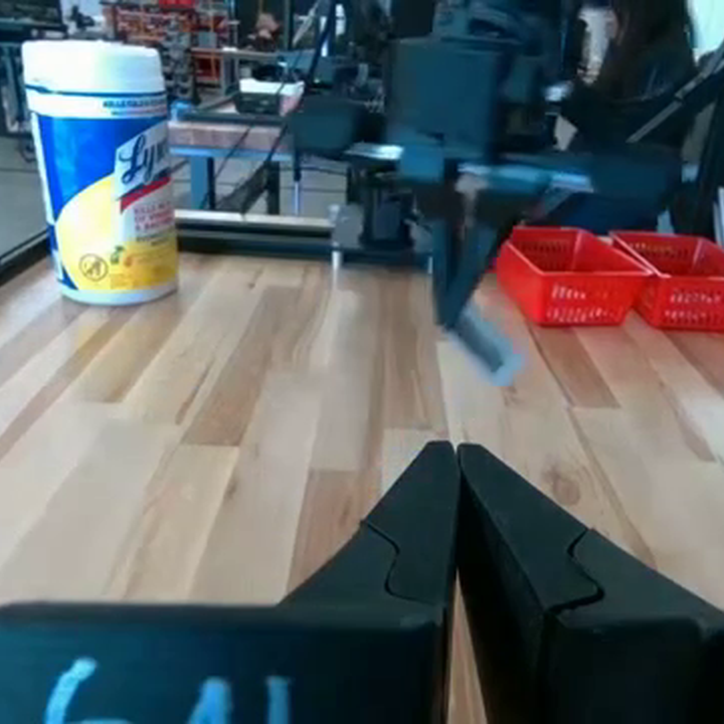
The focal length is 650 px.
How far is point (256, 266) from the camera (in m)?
0.709
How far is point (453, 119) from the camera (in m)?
0.263
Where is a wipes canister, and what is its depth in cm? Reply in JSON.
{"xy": [93, 81], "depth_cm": 50.1}
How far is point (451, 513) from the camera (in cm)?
7.8
